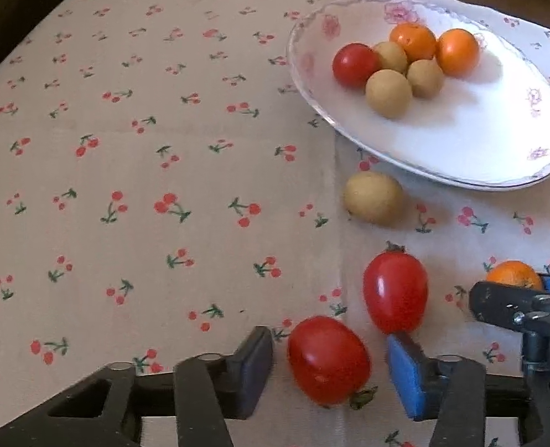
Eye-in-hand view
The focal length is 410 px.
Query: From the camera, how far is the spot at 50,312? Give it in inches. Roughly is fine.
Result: Its depth is about 7 inches.
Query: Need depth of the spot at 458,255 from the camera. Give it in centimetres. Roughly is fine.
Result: Maybe 20 centimetres.
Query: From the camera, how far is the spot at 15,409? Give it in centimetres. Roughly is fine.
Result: The camera is 14 centimetres from the spot at 15,409.
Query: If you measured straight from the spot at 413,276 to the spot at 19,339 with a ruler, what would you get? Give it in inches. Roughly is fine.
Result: Straight line: 7 inches.
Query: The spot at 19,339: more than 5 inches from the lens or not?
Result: Yes.
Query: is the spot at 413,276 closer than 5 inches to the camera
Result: No.
